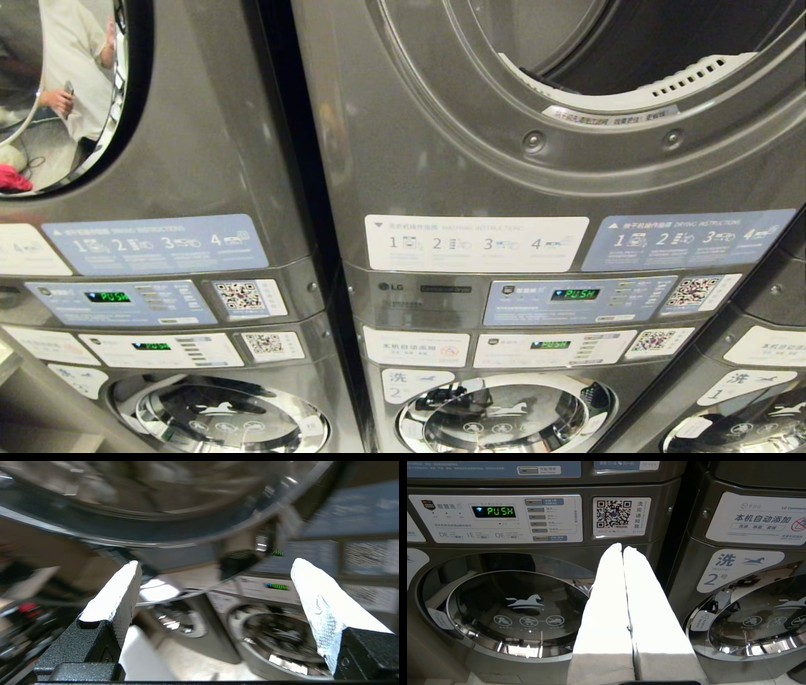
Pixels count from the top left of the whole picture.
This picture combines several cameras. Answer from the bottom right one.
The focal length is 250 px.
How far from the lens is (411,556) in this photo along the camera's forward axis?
51.7 cm

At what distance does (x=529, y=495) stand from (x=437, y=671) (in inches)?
40.00

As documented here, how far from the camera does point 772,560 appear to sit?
1.824ft

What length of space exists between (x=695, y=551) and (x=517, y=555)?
1.245ft

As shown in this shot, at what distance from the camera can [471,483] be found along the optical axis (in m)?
0.392

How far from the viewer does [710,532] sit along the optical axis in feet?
1.668

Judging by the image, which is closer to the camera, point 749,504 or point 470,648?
point 749,504

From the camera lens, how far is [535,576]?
602mm

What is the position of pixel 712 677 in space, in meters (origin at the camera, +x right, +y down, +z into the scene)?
(0.455, 0.449, 1.104)

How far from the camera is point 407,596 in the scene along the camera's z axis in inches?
25.19

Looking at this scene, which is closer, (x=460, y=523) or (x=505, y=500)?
(x=505, y=500)

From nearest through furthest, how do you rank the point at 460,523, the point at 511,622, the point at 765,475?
the point at 765,475, the point at 460,523, the point at 511,622

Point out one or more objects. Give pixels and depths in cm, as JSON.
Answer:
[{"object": "washer doors", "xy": [520, 612], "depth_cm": 70.9}]

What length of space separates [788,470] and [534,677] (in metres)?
1.062

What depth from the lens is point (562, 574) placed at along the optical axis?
1.918 ft

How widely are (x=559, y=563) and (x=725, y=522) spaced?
0.340m

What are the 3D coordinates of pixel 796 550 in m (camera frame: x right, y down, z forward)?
(0.389, -0.047, 0.531)

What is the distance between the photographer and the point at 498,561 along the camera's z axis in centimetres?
54.5
